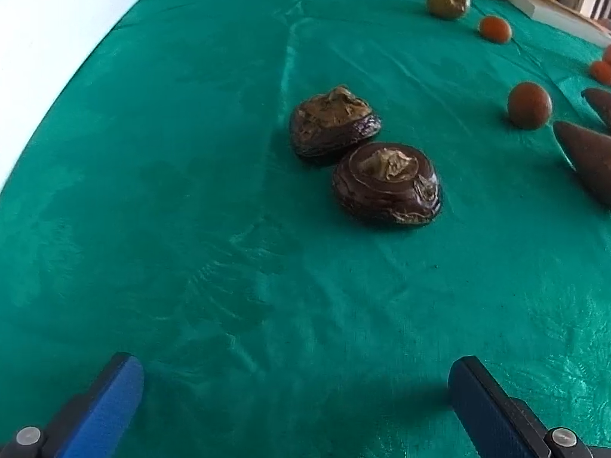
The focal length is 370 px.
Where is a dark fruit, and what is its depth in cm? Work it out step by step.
Location: (383, 181)
Endpoints: (332, 175), (439, 188)
Size in the image = √((439 − 332)² + (188 − 175)²) = 108 px
Actual size ≈ 4.3 cm
Distance = focal length × actual size ÷ size in the image = 370 × 4.3 ÷ 108 = 14.7 cm
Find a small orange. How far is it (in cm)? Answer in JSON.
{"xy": [493, 27], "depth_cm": 27.5}
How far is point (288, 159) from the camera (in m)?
0.17
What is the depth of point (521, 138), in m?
0.19
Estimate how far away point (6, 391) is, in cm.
10.2
